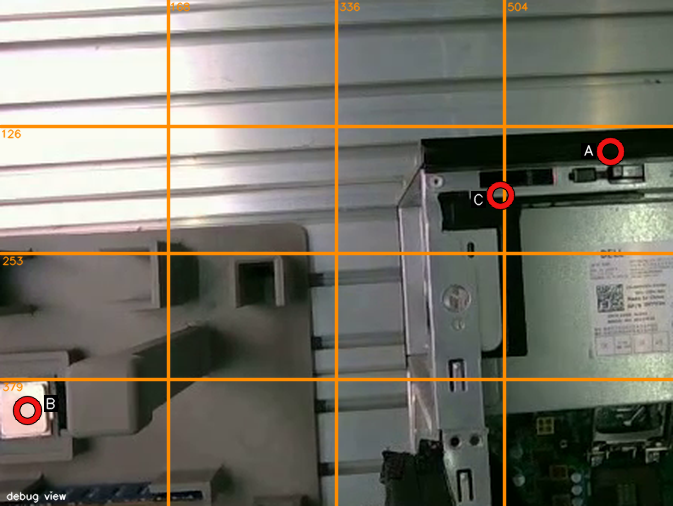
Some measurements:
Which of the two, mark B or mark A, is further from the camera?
Mark B
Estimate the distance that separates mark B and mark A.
Approx. 13.9 in
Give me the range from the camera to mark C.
Approx. 8.3 in
